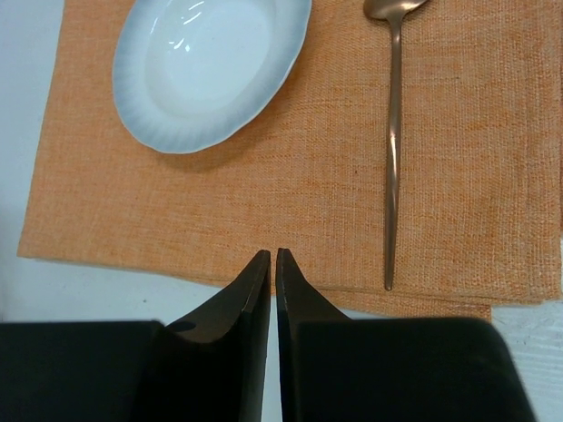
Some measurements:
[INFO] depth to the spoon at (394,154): 21.4 centimeters
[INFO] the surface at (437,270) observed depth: 19.2 centimeters
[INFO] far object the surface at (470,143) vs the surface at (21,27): The surface at (21,27)
